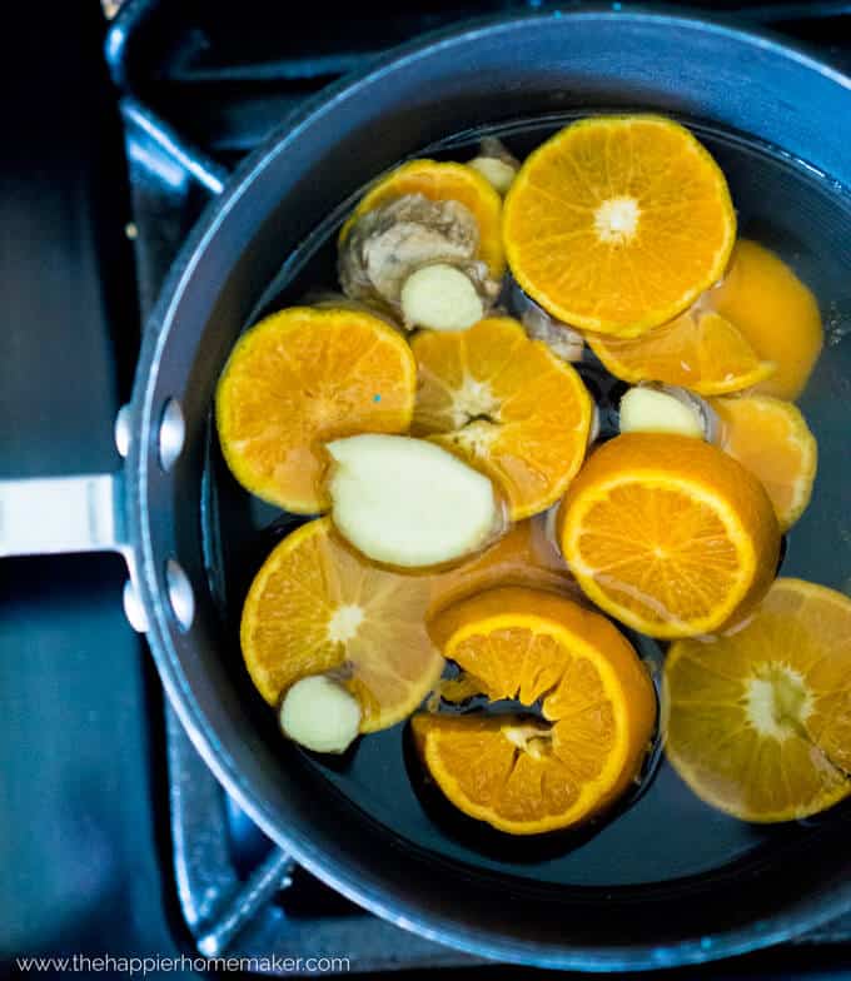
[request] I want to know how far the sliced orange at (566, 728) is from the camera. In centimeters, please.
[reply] 38 centimeters
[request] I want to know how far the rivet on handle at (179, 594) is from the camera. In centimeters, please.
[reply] 37 centimeters
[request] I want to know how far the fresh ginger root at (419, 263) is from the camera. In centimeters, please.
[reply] 40 centimeters
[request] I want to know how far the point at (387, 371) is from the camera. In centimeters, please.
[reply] 39 centimeters
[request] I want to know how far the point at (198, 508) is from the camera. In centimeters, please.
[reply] 41 centimeters
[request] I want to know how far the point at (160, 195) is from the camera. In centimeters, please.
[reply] 43 centimeters
